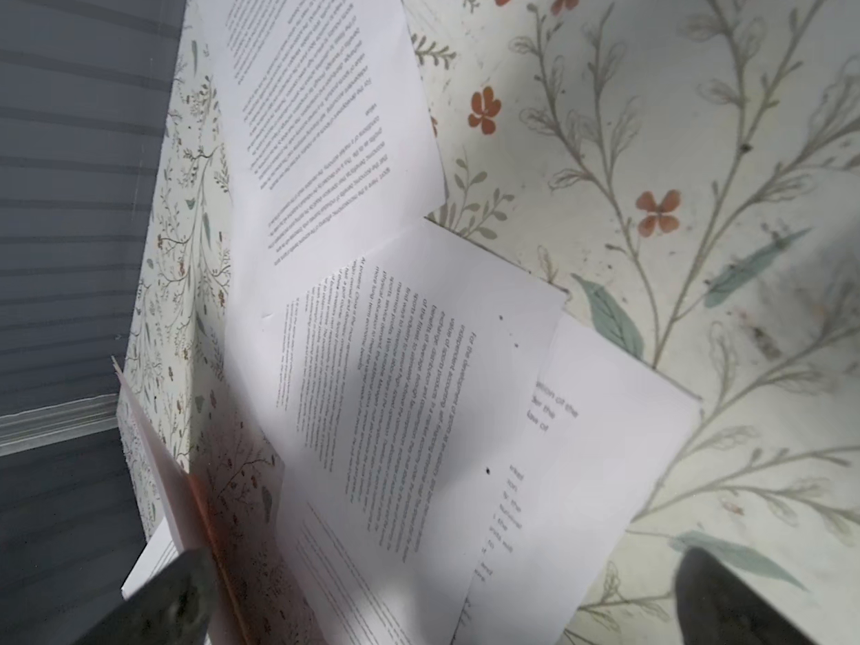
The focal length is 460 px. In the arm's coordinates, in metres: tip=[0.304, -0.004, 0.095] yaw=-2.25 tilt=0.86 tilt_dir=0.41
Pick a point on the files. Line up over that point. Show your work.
Files: pixel (418, 409)
Spot straight below the gripper: (627, 448)
Error right in the image ≈ -0.108 m
Error up in the image ≈ -0.011 m, after correcting for the viewing angle (in raw pixels, the point is above the landing spot)
Image right, in the arm's axes = (cos(yaw), sin(yaw)) = (cos(-2.25), sin(-2.25)) = (-0.628, -0.778)
Image up, in the arm's axes = (-sin(yaw), cos(yaw)) = (0.778, -0.628)
Move = error right × image right + error up × image up = -0.108 × (-0.628, -0.778) + (-0.011) × (0.778, -0.628) = (0.059, 0.091) m
Target = tip + move = (0.304, -0.004) + (0.059, 0.091) = (0.363, 0.087) m
Length of the move = √(0.059² + 0.091²) = 0.108 m
Lined up to begin with (within 0.02 m)? 0.108 ≥ 0.02, so no
